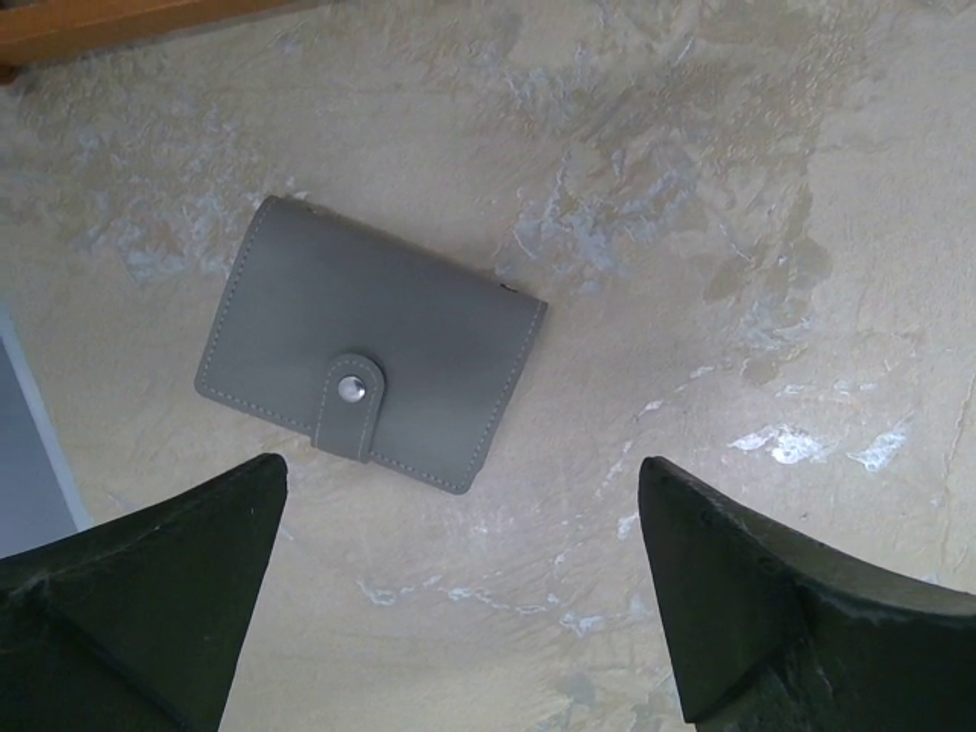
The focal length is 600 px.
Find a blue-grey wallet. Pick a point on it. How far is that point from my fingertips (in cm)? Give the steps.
Where the fingertips would meet: at (462, 471), depth ≈ 14.8 cm
Blue-grey wallet: at (354, 339), depth ≈ 20.3 cm
Forward = object depth − fingertip depth = 20.3 − 14.8 = 5.5 cm
Right of the fingertips ≈ -4.0 cm
Down from the fingertips ≈ -3.6 cm
Straight-line distance = √(forward² + right² + down²) = √(5.5² + (-4.0)² + (-3.6)²) = 7.7 cm
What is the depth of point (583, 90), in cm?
20.9
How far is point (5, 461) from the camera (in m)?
0.23
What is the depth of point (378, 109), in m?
0.21
